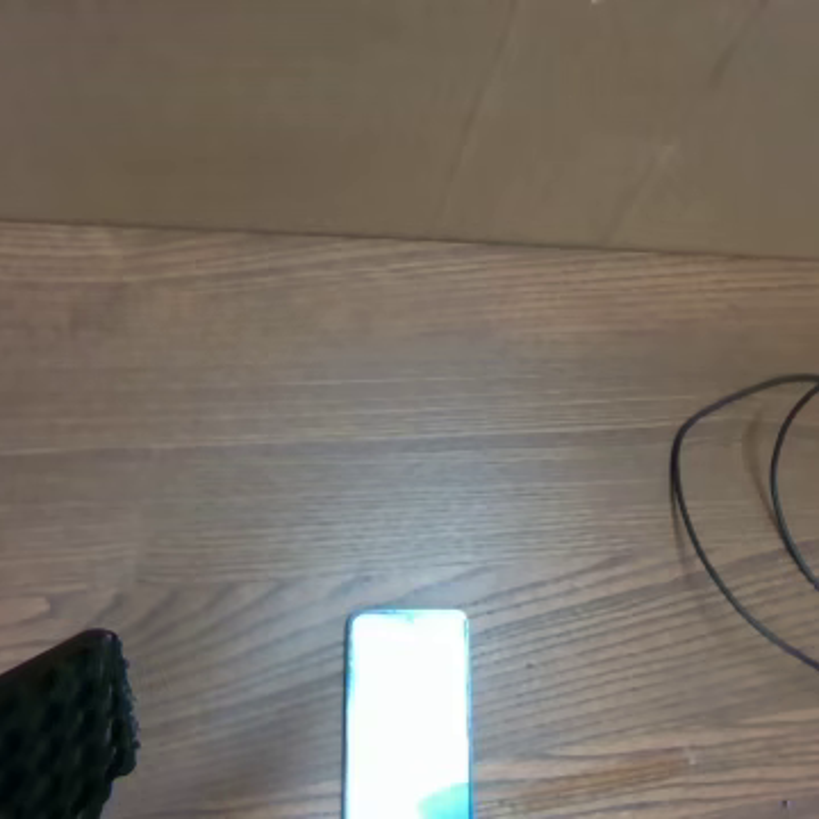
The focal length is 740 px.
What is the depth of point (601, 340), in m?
0.594
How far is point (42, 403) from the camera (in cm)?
46.4
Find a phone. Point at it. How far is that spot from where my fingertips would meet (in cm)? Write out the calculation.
Where the fingertips would meet: pixel (481, 672), depth ≈ 9.5 cm
Phone: pixel (408, 663), depth ≈ 45.8 cm
Ahead = object depth - fingertip depth = 45.8 - 9.5 = 36.3 cm
Right of the fingertips ≈ -4.9 cm
Down from the fingertips ≈ 12.3 cm
Straight-line distance = √(ahead² + right² + down²) = √(36.3² + (-4.9)² + 12.3²) = 38.6 cm
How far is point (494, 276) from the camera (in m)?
0.588
